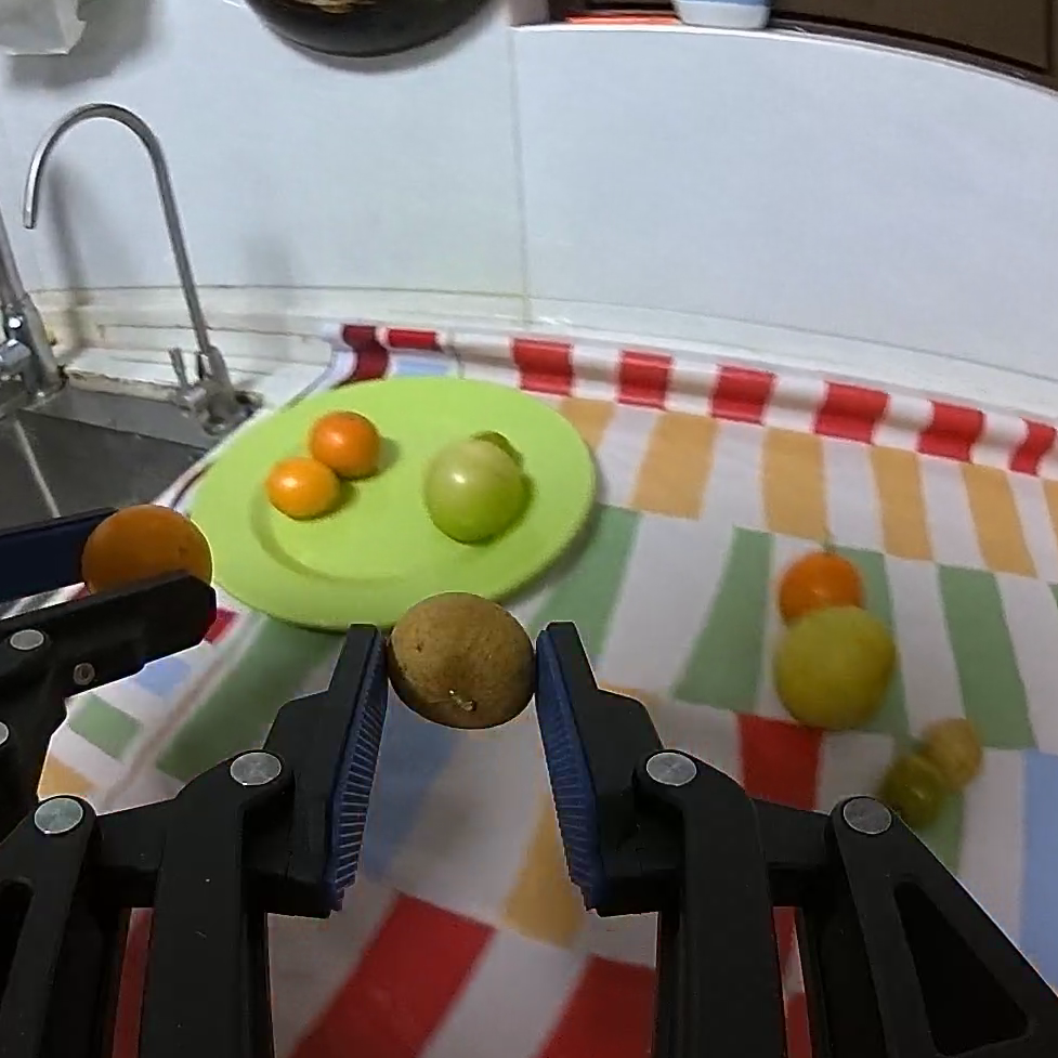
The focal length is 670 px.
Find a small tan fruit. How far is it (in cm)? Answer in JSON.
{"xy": [459, 654], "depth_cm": 11.0}
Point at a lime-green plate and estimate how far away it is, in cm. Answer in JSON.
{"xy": [375, 557], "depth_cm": 32.6}
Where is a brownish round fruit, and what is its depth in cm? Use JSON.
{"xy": [140, 541], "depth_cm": 14.5}
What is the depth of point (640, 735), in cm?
8.7
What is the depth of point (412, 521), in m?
0.348
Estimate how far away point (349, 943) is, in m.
0.173
